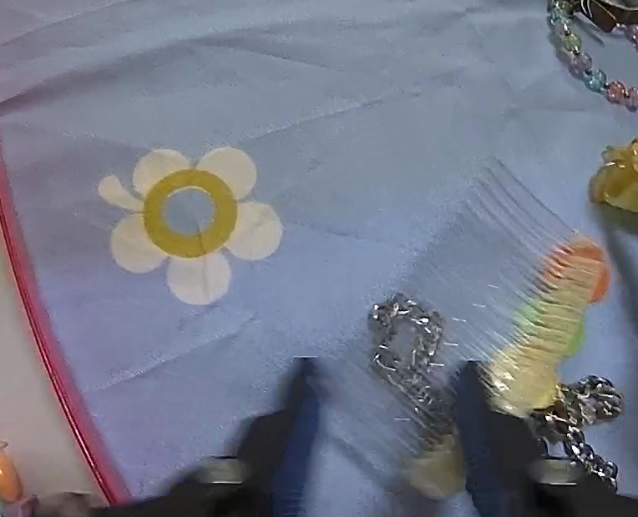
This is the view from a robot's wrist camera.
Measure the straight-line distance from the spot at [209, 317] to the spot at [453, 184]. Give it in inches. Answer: about 3.2 inches
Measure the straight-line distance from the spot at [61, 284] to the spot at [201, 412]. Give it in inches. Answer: about 2.0 inches
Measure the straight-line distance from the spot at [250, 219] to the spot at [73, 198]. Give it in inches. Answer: about 2.0 inches
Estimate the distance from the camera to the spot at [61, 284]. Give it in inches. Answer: about 5.0 inches
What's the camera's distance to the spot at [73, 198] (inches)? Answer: about 5.3 inches
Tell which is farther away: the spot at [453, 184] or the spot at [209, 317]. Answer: the spot at [453, 184]
